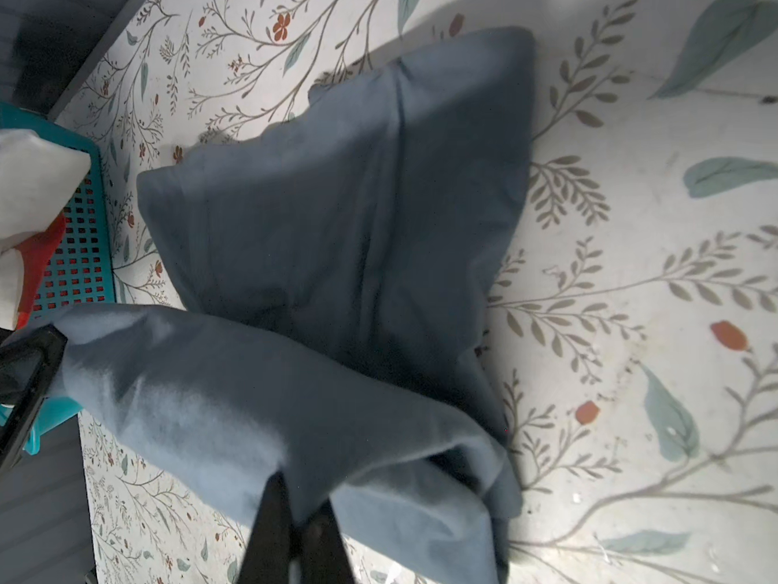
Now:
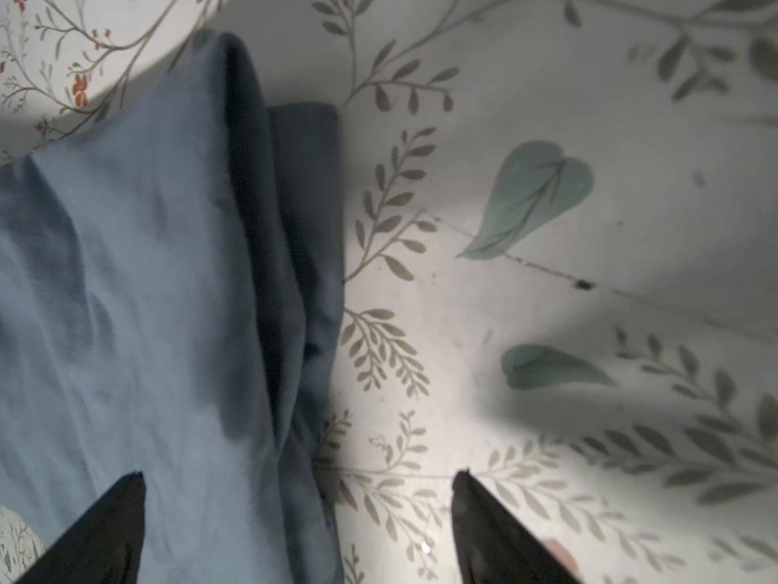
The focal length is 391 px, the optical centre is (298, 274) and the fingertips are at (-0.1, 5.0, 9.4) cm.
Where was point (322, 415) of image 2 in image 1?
[501, 258]
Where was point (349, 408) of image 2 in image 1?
[524, 248]
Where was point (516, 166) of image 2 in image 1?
[712, 16]
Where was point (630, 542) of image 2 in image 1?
out of view
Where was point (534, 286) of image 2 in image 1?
[721, 110]
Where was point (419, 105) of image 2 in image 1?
out of view
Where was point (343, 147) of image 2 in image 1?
[544, 28]
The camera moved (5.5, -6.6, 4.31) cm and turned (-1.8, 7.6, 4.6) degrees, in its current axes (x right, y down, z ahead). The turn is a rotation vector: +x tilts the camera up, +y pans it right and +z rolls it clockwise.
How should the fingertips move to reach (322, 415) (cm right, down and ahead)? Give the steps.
Same point in image 1: (501, 258)
Lens distortion: small
With the camera's turn undone = (501, 258) rotated by (1.8, -7.6, -4.6) degrees = (437, 234)
Disparity in y = 234 − 415 = -181 px
Pixels from centre = 234 − 274 = -40 px
Depth = (focal length × move down − pixels from centre × move ahead) ÷ disparity = (391 × (-6.6) − (-40) × 4.31) ÷ (-181) = (-2580.6 − (-172.4)) ÷ (-181) = -2408.2 ÷ (-181) = 13.3 cm
Right of the camera ≈ 0.8 cm
Down from the camera ≈ 4.5 cm
From the fingertips = (right, down, depth) − fingertips = (0.8, 4.5, 13.3) − (-0.1, 5.0, 9.4) = (0.9, -0.5, 3.9) cm
Would the fingertips close on that exact spot? no
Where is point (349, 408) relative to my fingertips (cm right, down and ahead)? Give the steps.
Same point in image 1: (524, 248)
Lens distortion: small
With the camera's turn undone = (524, 248) rotated by (1.8, -7.6, -4.6) degrees = (457, 223)
Disparity in y = 223 − 408 = -185 px
Pixels from centre = 223 − 274 = -51 px
Depth = (focal length × move down − pixels from centre × move ahead) ÷ disparity = (391 × (-6.6) − (-51) × 4.31) ÷ (-185) = (-2580.6 − (-219.81)) ÷ (-185) = -2360.79 ÷ (-185) = 12.8 cm
Right of the camera ≈ 1.6 cm
Down from the camera ≈ 4.1 cm
From the fingertips = (right, down, depth) − fingertips = (1.6, 4.1, 12.8) − (-0.1, 5.0, 9.4) = (1.7, -0.9, 3.4) cm
Would the fingertips close on that exact spot? no
